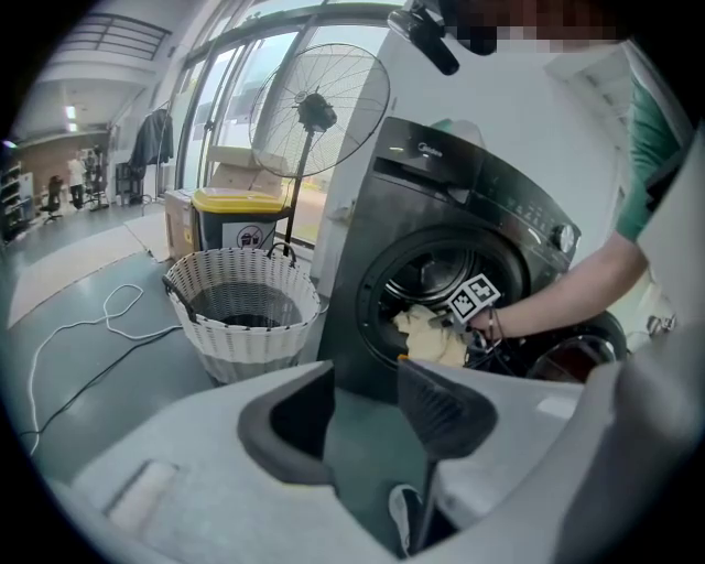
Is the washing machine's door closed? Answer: No, it is open.
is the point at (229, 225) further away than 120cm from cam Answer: nope
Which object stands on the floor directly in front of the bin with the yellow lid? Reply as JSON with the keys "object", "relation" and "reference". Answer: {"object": "white woven basket", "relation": "in front of", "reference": "yellow-lidded bin"}
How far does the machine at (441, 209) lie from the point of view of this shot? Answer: 27.6cm
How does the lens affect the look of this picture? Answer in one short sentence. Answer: It is a wide fisheye view with curved lines and dark corners.
